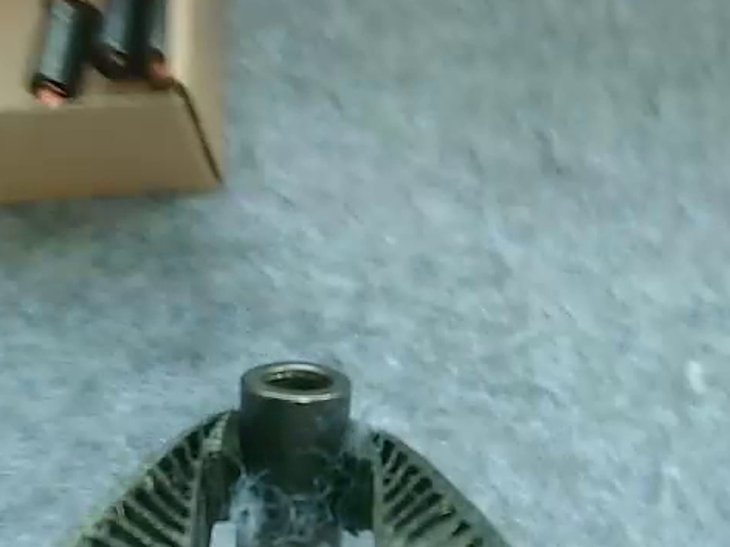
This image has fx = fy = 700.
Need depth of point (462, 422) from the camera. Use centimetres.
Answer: about 21.2 cm
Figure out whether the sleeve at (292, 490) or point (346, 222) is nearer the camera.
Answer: the sleeve at (292, 490)
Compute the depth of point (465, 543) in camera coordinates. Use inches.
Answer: about 3.7 in
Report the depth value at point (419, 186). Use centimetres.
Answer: about 24.8 cm
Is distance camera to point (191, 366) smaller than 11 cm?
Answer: no
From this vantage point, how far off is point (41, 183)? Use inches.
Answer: about 9.4 in
